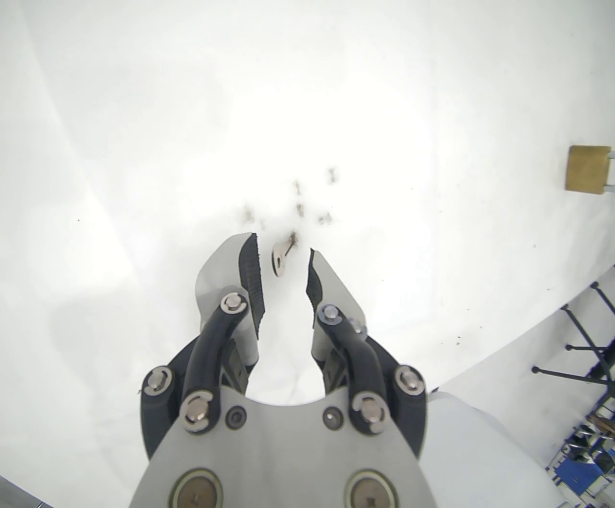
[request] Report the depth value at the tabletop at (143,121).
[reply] approx. 106mm
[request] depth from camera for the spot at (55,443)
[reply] approx. 148mm
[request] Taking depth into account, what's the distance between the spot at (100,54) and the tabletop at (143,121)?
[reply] approx. 33mm
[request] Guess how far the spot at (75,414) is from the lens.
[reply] approx. 145mm
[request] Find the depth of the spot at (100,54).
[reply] approx. 92mm
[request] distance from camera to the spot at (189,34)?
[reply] approx. 100mm
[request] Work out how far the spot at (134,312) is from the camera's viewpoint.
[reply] approx. 135mm
